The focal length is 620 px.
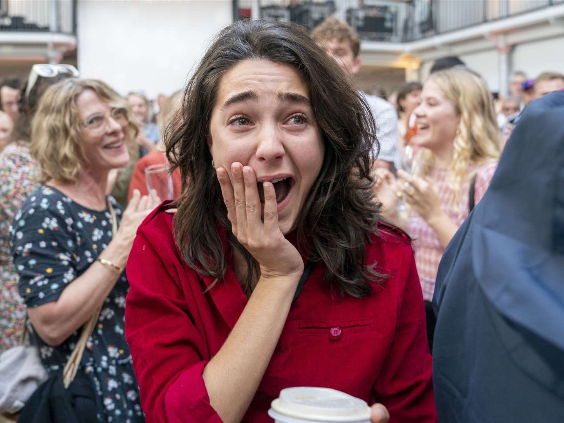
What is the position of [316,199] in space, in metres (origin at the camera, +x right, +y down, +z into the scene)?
(0.08, -0.03, 1.49)

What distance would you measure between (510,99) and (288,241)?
7.03 meters

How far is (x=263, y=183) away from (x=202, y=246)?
27cm

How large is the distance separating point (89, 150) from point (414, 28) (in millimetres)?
20517

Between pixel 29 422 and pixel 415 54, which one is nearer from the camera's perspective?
pixel 29 422

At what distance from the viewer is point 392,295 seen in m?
1.41

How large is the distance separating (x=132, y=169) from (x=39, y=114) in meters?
1.26

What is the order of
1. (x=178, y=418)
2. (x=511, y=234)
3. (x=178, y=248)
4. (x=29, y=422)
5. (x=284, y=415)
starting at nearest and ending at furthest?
(x=511, y=234) < (x=284, y=415) < (x=178, y=418) < (x=178, y=248) < (x=29, y=422)

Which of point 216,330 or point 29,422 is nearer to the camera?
point 216,330

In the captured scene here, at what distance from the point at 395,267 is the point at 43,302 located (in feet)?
3.89

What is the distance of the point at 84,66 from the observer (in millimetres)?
17257

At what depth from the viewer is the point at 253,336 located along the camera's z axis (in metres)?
1.23

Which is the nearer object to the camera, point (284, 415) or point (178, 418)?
point (284, 415)

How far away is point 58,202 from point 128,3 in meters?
16.4

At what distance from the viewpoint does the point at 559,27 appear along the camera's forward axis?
48.2ft

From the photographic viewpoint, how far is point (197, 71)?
146 centimetres

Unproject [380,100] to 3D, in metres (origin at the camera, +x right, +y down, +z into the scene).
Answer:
(0.62, -0.70, 3.90)

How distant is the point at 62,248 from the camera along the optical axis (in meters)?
2.08

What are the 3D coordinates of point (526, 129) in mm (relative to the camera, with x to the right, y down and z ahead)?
(302, -101, 770)

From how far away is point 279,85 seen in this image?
1334 millimetres

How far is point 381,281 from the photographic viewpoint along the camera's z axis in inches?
55.5

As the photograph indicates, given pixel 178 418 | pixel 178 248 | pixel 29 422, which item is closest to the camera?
pixel 178 418

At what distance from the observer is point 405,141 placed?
5428 millimetres
